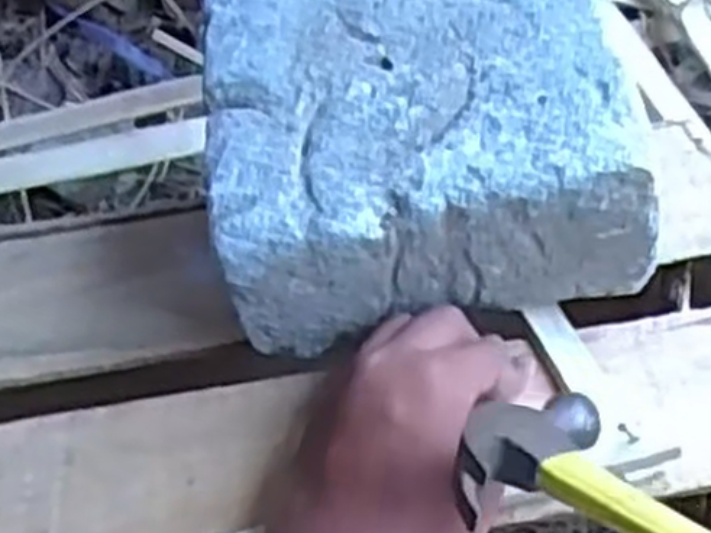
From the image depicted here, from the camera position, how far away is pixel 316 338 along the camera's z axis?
1.722 feet

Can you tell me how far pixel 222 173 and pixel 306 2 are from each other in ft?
0.371

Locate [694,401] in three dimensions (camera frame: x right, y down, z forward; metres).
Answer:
(0.154, 0.062, 0.507)

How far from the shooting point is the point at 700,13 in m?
0.980

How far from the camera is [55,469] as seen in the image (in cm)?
52.4

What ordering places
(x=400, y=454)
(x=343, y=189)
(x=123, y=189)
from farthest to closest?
1. (x=123, y=189)
2. (x=343, y=189)
3. (x=400, y=454)

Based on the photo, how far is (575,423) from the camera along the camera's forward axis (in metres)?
0.433

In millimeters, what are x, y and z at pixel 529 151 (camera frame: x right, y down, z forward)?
(73, -48, 472)

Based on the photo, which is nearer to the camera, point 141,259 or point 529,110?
point 529,110

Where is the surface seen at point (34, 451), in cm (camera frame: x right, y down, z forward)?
(-14.6, 8.4, 53.1)

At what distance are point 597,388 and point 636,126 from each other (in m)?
0.123

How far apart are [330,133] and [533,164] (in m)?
0.093

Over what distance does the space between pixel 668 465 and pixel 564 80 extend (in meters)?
0.174

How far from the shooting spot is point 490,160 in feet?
1.556

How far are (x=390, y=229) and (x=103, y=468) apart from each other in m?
0.173

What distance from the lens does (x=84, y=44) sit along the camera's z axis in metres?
1.105

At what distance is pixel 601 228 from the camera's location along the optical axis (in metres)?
0.486

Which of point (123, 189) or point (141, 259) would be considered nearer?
point (141, 259)

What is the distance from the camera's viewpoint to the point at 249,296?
496 mm

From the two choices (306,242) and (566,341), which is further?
(566,341)

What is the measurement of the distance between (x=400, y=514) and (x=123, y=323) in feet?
0.669

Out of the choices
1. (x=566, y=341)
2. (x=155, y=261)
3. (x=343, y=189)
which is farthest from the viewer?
(x=155, y=261)

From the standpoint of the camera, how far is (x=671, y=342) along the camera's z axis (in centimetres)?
52.6
